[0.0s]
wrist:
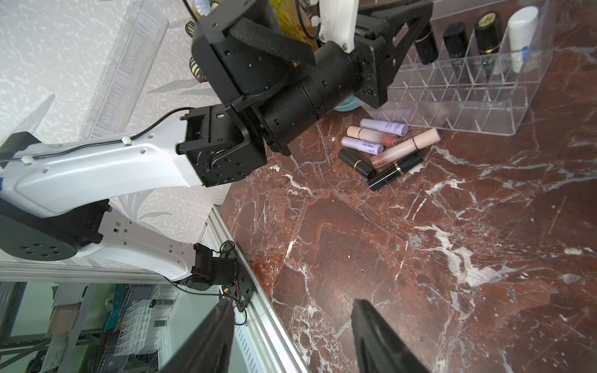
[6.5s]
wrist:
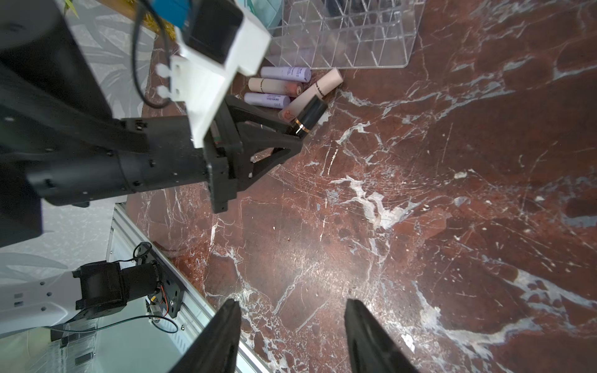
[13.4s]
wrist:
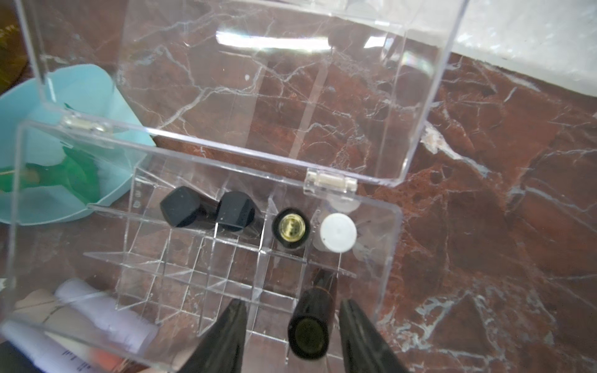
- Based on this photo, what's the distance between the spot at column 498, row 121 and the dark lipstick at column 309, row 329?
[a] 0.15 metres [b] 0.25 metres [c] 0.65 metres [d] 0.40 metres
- b
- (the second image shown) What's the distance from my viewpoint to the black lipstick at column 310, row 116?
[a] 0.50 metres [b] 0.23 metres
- b
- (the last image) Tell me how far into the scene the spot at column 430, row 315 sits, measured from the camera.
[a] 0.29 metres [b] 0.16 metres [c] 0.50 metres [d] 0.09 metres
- b
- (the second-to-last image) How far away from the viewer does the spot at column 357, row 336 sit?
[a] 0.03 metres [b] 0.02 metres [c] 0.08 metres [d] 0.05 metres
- c
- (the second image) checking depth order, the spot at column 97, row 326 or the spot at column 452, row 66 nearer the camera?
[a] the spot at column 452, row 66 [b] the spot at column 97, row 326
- a
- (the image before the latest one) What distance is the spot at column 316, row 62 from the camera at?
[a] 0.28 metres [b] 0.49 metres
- a
